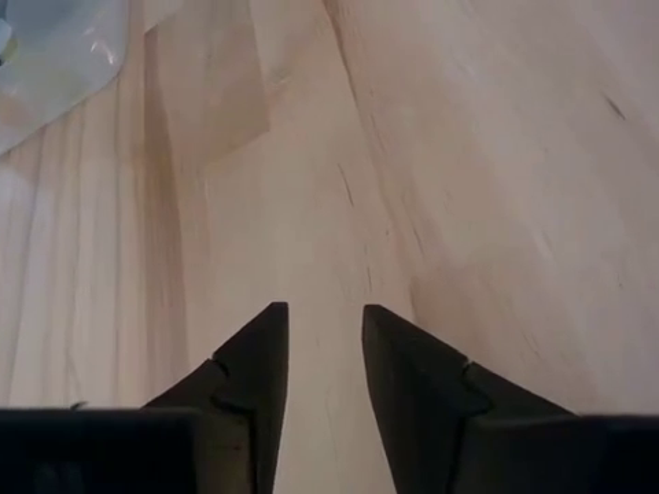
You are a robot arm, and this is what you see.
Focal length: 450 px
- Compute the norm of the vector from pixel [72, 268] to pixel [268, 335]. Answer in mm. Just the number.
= 241
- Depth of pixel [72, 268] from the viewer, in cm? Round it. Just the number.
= 27
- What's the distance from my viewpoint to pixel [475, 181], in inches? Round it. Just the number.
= 7
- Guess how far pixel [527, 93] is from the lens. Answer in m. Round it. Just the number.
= 0.18
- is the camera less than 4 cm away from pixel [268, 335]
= no
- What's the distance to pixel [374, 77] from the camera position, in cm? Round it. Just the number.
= 22
